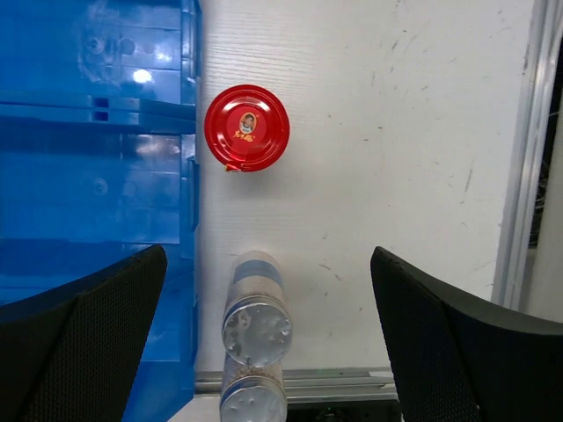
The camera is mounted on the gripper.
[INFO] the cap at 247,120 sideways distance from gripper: left 0.8 in
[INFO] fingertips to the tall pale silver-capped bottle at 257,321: 5.6 in
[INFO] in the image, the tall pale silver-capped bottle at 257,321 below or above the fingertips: below
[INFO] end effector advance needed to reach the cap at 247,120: 5.4 in
